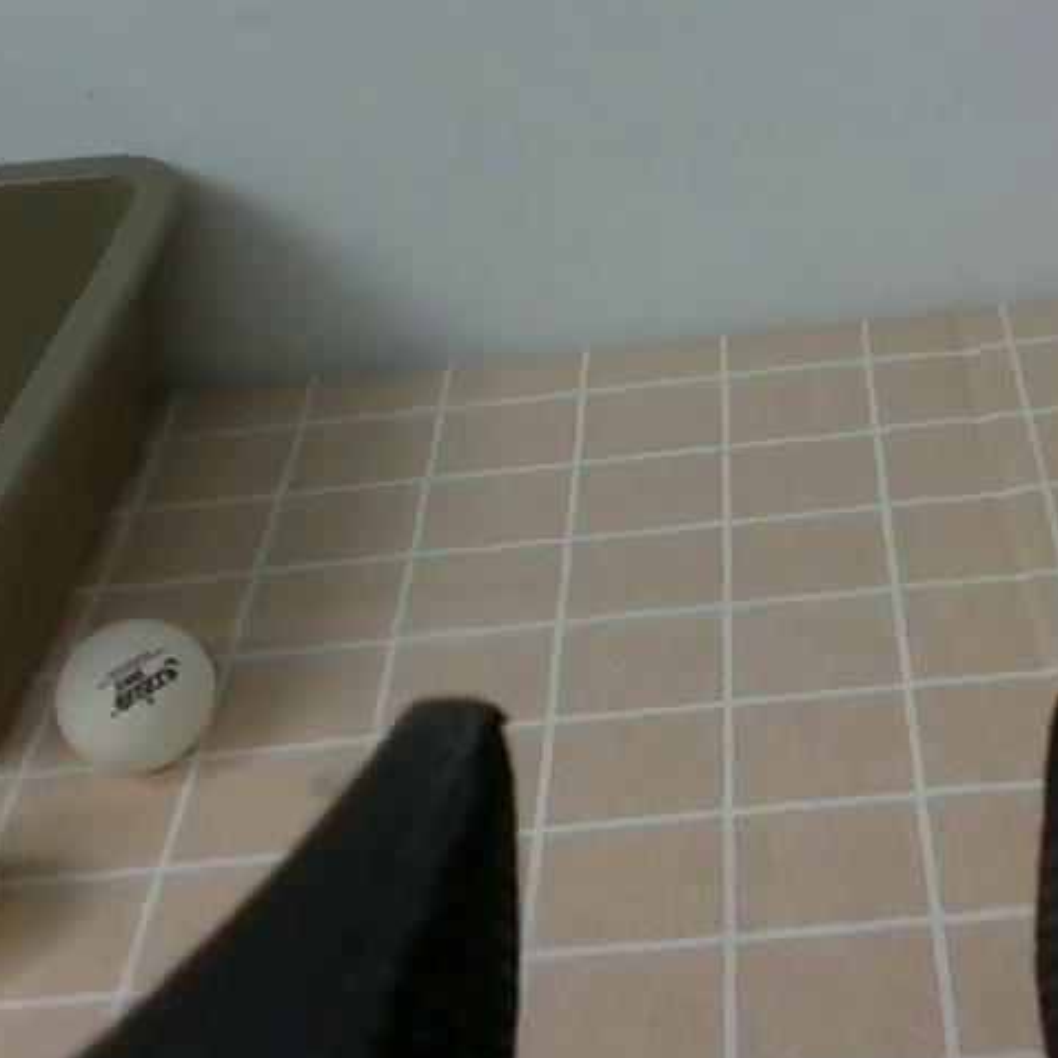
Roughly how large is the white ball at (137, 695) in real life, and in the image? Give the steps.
Actual size ~ 4.0 cm
Edge pixels: (56, 695), (216, 695)
Size in pixels = 216 - 56 = 160 px
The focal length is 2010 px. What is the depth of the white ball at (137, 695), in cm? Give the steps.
Distance = focal length * actual size / size in pixels = 2010 * 4.0 / 160 = 50.2 cm
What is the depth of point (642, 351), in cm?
68.8
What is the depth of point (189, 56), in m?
0.639
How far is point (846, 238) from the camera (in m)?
0.675
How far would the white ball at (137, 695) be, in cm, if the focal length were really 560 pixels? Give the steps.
Distance = focal length * actual size / size in pixels = 560 * 4.0 / 160 = 14.0 cm
